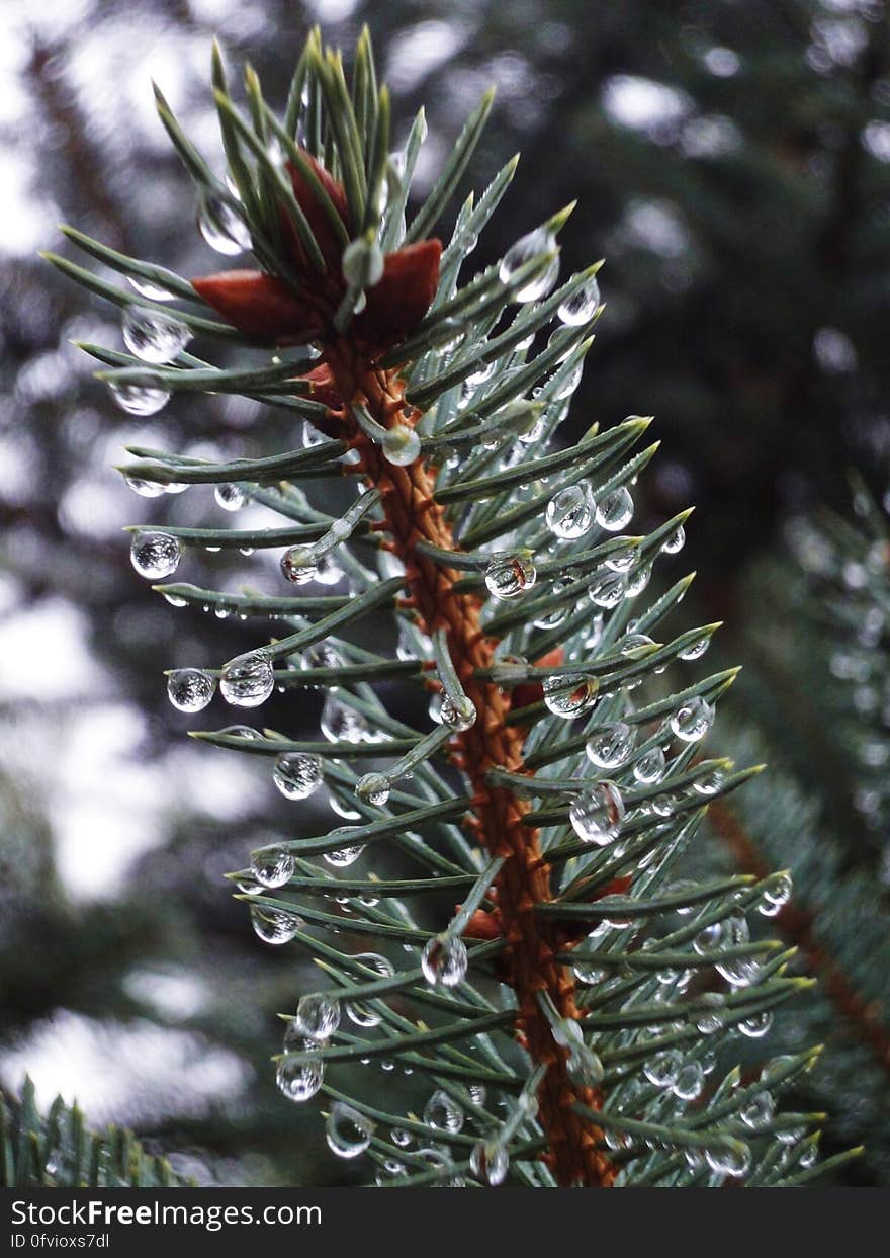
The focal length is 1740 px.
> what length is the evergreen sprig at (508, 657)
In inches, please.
4 inches
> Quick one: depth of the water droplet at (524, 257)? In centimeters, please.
13 centimeters
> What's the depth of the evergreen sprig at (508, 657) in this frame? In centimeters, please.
14 centimeters
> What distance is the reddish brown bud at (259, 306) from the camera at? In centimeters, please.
13 centimeters
